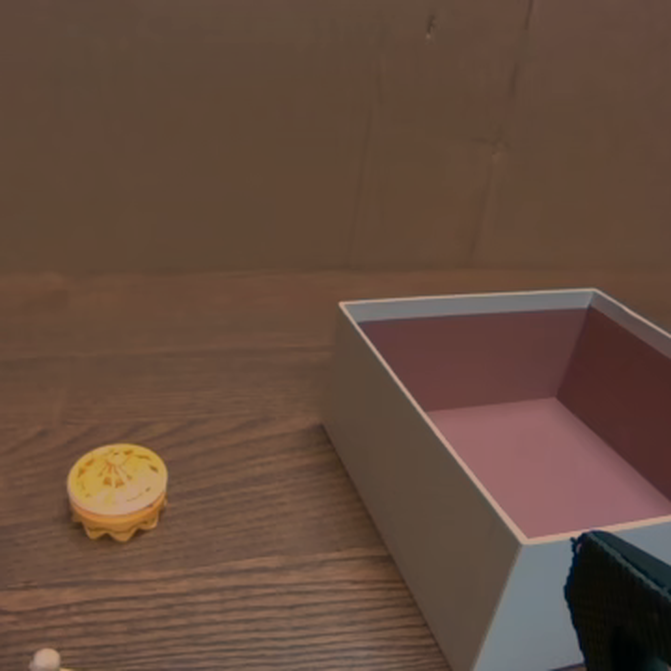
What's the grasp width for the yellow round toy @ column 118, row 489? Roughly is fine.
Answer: approx. 5 cm
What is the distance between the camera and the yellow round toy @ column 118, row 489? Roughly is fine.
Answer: approx. 31 cm
